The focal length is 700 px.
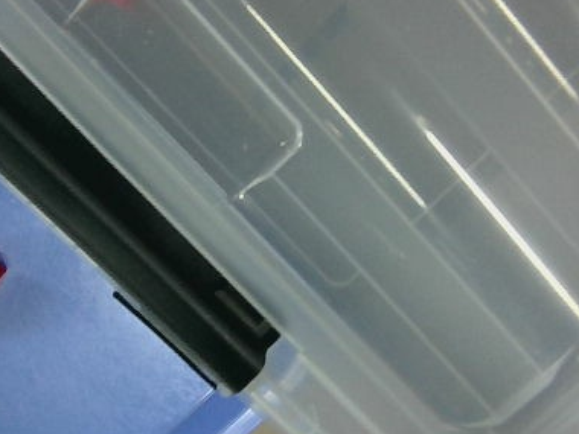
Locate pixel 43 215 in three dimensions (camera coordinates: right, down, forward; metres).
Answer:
(-0.085, 0.000, 0.237)

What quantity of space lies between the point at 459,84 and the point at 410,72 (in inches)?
1.18

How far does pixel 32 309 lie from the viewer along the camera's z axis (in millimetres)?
413

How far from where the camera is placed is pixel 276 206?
1.368 feet

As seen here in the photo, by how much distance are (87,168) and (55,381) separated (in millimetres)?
235

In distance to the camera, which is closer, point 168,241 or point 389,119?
point 168,241

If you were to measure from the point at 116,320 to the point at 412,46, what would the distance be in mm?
237

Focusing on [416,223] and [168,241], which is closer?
[168,241]

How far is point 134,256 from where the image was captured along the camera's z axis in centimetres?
24.0

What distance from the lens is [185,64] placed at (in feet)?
1.283

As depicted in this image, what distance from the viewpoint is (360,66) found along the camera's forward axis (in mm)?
407

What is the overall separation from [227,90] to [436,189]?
0.452ft

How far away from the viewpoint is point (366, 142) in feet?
1.369

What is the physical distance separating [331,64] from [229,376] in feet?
0.704

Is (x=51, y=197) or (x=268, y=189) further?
(x=268, y=189)

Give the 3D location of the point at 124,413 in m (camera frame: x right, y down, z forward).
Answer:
(-0.103, 0.123, 0.435)

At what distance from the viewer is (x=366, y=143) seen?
41.7cm

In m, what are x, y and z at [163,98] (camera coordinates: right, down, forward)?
(-0.071, -0.067, 0.393)

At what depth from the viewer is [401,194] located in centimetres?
42.7

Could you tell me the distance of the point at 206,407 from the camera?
1.444ft

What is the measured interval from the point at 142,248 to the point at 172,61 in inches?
7.06
